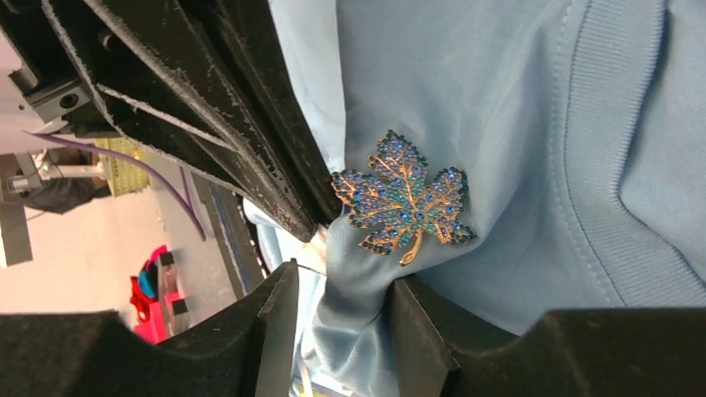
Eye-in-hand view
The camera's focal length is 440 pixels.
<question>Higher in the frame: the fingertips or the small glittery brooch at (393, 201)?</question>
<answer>The small glittery brooch at (393, 201).</answer>
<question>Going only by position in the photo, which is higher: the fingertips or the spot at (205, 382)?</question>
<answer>The fingertips.</answer>
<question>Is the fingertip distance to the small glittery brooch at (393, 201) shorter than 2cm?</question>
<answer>No.</answer>
